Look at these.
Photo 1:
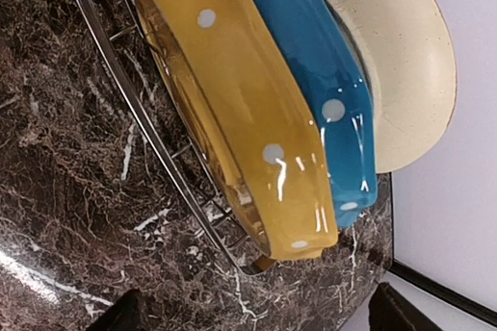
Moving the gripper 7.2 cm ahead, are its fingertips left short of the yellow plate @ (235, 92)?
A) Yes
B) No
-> B)
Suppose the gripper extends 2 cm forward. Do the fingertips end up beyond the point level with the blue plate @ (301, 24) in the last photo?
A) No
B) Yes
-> A)
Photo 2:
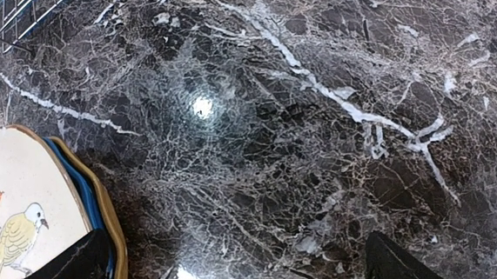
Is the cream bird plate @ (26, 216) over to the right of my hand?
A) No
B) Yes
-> A)
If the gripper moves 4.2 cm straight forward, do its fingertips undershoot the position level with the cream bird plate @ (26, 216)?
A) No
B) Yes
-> B)
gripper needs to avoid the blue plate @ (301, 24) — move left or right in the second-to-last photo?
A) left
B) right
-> A)
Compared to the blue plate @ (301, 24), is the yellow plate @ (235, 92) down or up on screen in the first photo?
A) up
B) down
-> B)
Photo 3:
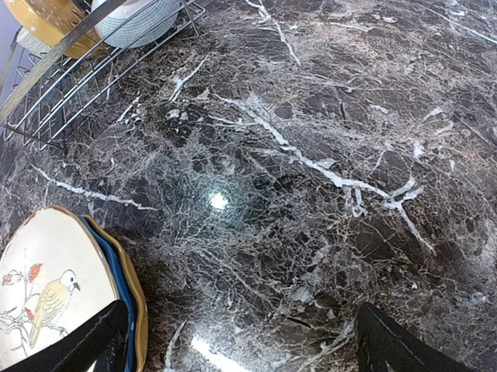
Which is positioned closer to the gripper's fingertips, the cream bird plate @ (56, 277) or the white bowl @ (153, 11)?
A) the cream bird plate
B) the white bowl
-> A)
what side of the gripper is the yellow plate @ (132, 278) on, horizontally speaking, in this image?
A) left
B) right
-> A)
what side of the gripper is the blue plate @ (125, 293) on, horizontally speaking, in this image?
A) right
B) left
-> B)
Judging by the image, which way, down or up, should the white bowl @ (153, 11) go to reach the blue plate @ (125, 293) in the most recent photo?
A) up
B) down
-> B)
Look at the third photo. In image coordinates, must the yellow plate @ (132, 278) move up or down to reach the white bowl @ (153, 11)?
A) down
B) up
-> B)
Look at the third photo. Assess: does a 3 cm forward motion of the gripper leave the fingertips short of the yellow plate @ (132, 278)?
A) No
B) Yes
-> B)
